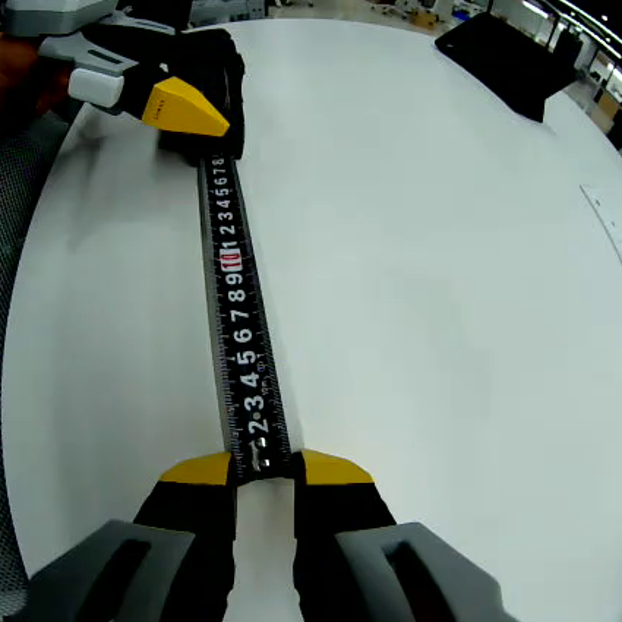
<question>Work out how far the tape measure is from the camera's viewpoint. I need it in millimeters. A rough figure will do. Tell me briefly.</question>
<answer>Approximately 121 millimetres.</answer>
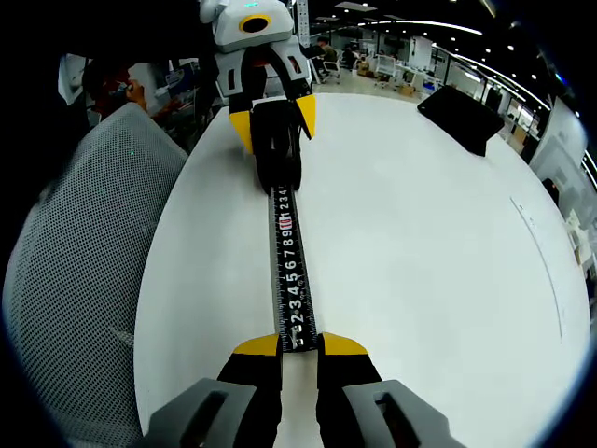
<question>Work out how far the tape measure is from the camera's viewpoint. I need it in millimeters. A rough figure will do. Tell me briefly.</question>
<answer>Approximately 117 millimetres.</answer>
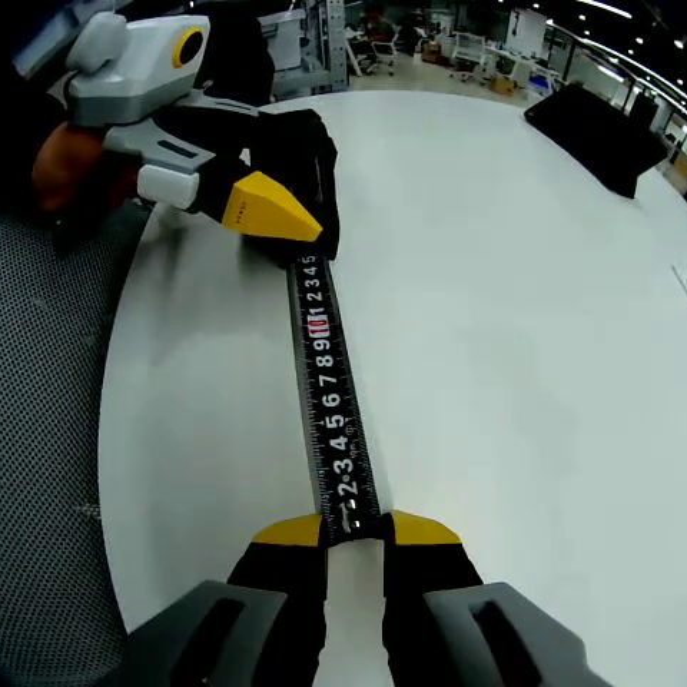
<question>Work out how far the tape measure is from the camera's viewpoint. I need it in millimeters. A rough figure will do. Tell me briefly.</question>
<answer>Approximately 120 millimetres.</answer>
